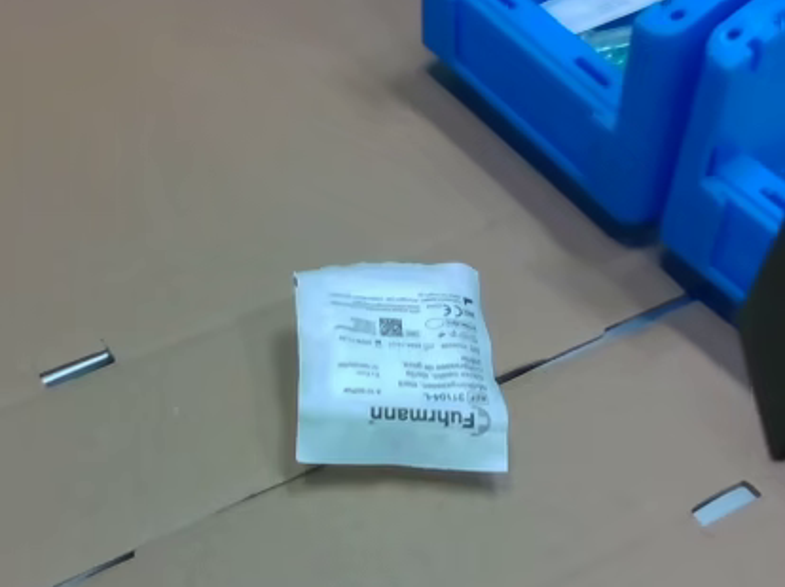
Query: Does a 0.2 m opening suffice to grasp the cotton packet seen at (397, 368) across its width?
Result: Yep.
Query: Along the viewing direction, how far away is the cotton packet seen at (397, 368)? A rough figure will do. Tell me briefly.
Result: Looks like 0.40 m.
